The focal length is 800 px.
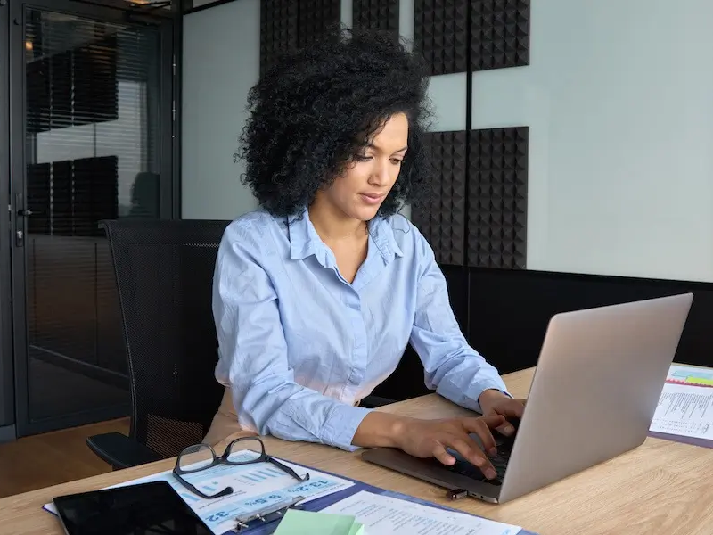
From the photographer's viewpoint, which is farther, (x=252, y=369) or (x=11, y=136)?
(x=11, y=136)

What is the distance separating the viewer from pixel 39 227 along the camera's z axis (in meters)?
4.10

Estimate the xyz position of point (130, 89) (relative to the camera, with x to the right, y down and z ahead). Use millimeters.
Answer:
(-1214, -958, 4395)

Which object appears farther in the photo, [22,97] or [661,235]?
[22,97]

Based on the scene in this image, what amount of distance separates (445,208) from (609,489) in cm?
219

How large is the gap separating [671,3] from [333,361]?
1737mm

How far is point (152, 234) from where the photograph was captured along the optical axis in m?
1.87

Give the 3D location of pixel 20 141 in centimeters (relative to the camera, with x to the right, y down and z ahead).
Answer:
(-162, -61, 397)

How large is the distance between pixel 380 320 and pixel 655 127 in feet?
4.61

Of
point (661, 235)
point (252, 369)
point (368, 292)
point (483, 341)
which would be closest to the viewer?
point (252, 369)

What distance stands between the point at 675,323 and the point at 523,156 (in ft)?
6.01

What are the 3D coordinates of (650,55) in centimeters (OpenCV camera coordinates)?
(96, -69, 256)

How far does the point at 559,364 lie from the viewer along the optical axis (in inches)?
36.1

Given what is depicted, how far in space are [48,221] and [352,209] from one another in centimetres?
295

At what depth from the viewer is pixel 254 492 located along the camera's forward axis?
1006 millimetres

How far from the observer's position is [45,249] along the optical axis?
412cm

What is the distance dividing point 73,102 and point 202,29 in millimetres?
798

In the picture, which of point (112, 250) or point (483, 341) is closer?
point (112, 250)

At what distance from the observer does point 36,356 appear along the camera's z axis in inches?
162

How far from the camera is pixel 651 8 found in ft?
8.37

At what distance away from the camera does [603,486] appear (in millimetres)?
1068

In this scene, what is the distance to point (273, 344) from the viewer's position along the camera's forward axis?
1425 millimetres

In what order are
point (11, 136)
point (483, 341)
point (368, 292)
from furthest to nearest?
point (11, 136) > point (483, 341) > point (368, 292)
